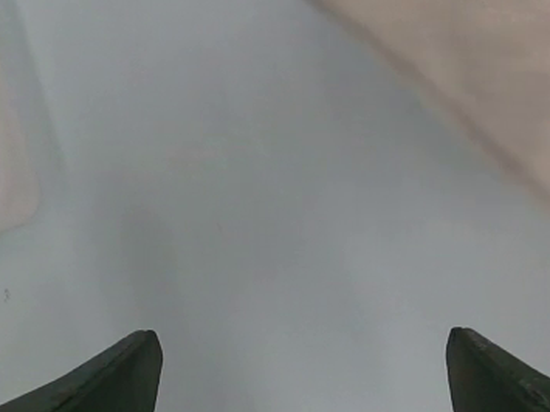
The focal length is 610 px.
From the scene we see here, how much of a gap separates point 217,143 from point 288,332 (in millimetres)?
122

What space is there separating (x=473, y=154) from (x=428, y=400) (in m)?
0.147

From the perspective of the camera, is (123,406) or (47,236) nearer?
(123,406)

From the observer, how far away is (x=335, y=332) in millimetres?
348

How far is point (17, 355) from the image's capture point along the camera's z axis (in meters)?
0.367

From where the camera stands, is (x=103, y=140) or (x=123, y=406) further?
(x=103, y=140)

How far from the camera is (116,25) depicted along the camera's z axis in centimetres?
39.9

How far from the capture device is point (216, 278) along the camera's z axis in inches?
14.25

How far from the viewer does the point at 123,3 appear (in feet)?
1.318

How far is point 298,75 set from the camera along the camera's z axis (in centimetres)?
38.0

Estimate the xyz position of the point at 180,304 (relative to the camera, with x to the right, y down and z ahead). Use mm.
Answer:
(-56, 59, 361)

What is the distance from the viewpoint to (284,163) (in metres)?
0.371

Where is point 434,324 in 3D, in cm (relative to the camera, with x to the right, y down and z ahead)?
(9.3, 6.9, 34.3)

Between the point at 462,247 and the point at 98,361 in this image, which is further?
the point at 462,247

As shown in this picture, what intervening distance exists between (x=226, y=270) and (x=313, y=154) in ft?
0.286

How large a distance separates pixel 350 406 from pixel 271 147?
16.1 cm

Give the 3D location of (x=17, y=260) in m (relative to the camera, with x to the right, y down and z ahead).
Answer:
(-0.158, 0.034, 0.378)

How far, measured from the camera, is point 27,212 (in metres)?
0.374

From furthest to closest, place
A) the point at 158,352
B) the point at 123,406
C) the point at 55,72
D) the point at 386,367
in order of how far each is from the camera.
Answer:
the point at 55,72, the point at 386,367, the point at 158,352, the point at 123,406

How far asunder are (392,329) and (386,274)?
3.2 cm

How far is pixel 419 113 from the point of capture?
367mm

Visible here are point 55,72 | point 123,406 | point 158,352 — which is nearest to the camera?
point 123,406

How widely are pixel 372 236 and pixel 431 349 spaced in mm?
74
